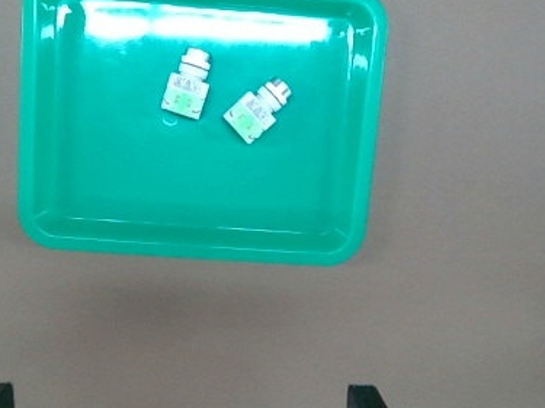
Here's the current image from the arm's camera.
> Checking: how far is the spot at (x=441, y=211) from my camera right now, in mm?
Roughly 594 millimeters
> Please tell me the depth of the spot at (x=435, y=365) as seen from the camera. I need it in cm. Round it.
Roughly 63 centimeters
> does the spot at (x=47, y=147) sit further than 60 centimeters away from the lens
No
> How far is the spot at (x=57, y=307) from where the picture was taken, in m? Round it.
Roughly 0.56 meters
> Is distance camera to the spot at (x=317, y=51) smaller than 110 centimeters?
Yes
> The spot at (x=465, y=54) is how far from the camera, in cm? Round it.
Roughly 57 centimeters
